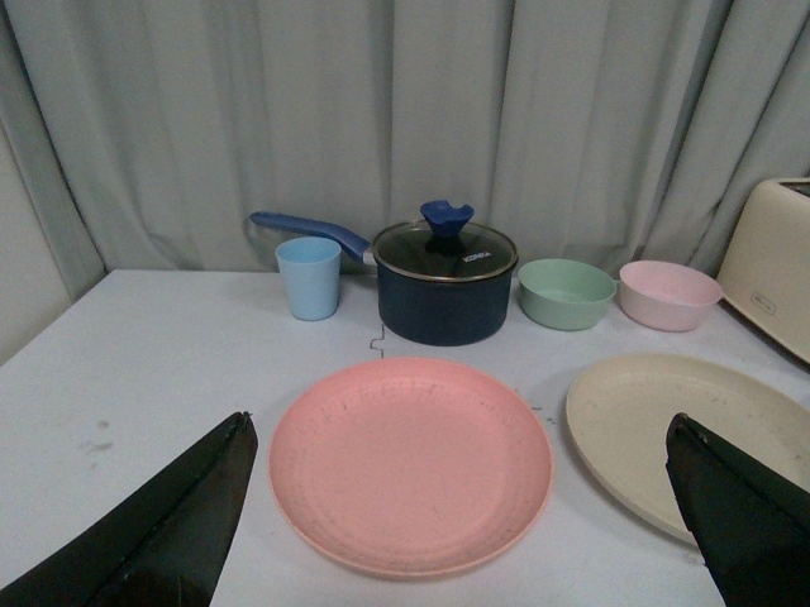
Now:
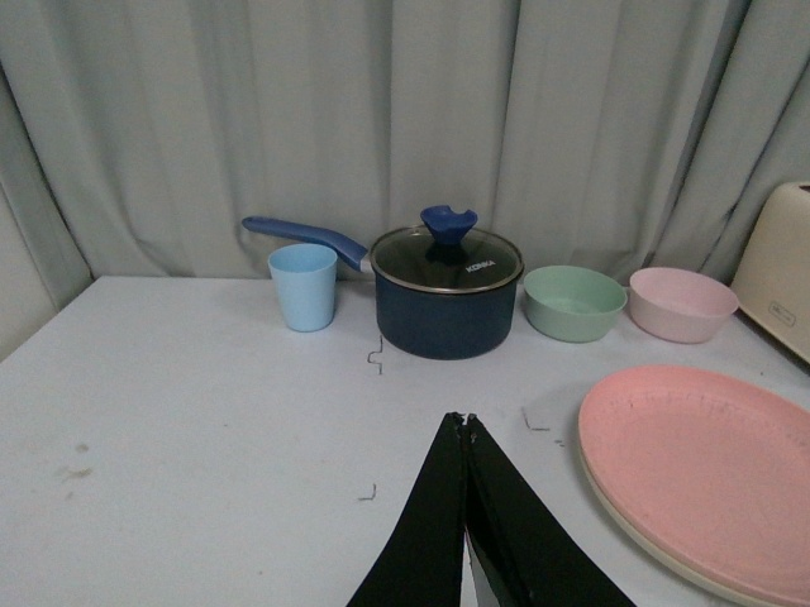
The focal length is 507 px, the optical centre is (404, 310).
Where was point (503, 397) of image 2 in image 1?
[498, 380]
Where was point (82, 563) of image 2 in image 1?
hidden
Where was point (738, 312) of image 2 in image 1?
[722, 302]
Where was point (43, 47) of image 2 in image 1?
[66, 50]
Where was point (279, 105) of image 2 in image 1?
[286, 105]
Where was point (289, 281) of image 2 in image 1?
[295, 272]
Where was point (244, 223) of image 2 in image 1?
[252, 217]
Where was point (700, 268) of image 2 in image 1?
[687, 261]
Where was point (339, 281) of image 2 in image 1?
[343, 273]
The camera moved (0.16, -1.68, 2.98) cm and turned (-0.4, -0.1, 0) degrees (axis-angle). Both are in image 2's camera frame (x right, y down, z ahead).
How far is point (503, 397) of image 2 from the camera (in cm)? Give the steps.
Match in image 1: (498, 380)
Lens distortion: small
Corrected for the turn = (498, 380) rotated by (0.4, 0.1, 0) degrees = (499, 376)
Shift in y = 376 - 397 = -21 px
Pixels from centre = 376 - 310 = 66 px
Depth = (focal length * move down - pixels from centre * move ahead) / shift = (507 * (-1.68) - 66 * 2.98) / (-21) = (-851.76 - 196.68) / (-21) = -1048.44 / (-21) = 49.9 cm
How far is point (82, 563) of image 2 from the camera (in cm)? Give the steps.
Match in image 1: hidden, so can't triangulate
Depth by eye ~ 34.6 cm
